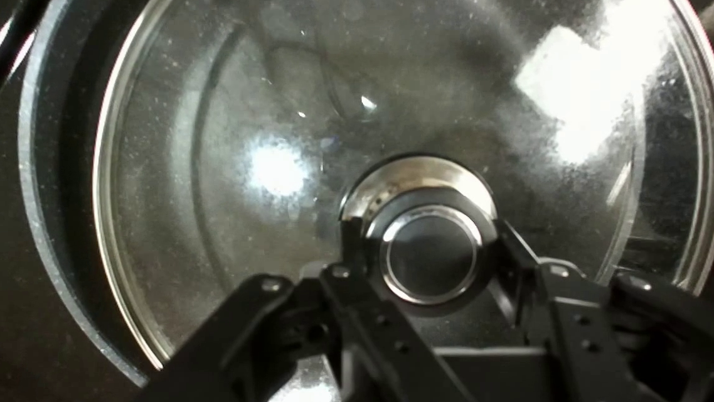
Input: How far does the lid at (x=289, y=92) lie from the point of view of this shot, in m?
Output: about 0.241 meters
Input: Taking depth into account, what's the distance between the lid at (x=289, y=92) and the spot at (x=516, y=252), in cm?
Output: about 14.7 centimeters
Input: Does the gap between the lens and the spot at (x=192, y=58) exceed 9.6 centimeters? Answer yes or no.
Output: yes
